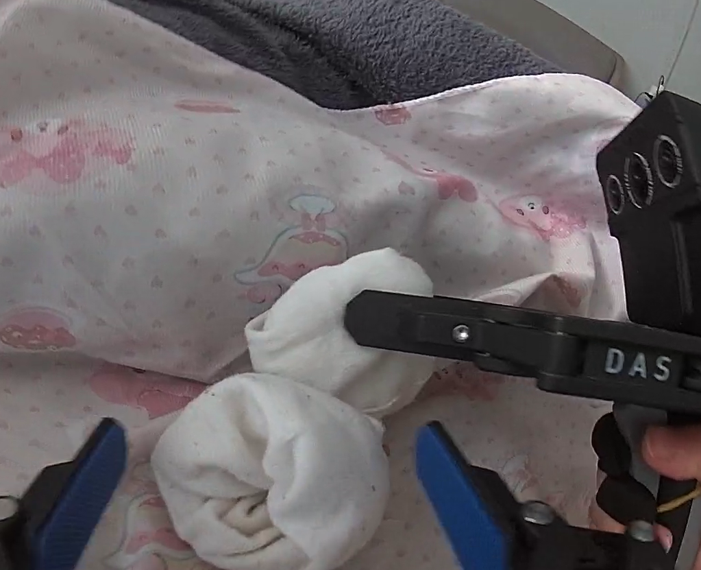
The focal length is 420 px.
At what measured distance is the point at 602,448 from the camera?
0.487ft

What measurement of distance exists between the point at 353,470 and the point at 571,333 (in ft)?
0.22

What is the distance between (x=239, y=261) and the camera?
146 mm

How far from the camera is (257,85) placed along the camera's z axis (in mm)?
213

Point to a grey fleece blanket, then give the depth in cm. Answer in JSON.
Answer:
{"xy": [273, 14], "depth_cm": 24.9}

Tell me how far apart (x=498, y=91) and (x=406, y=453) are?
7.92 inches

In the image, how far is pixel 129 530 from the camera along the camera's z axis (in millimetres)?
99

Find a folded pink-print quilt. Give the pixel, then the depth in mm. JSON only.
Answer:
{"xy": [67, 163], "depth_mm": 115}

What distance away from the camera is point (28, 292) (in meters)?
0.11

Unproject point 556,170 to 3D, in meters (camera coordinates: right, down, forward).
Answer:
(0.132, -0.072, 0.237)

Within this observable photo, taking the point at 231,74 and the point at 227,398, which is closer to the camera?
the point at 227,398

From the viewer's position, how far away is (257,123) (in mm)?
173

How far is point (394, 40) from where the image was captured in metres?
0.23

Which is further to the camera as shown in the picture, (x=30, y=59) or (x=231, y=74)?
(x=231, y=74)

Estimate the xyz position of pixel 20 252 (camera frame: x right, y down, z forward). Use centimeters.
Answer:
(-10.5, -1.3, 10.5)

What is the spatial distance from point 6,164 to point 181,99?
0.282 ft

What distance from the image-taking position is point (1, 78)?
10.6 centimetres

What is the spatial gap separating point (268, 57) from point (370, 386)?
8.29 inches

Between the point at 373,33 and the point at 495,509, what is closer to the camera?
the point at 495,509
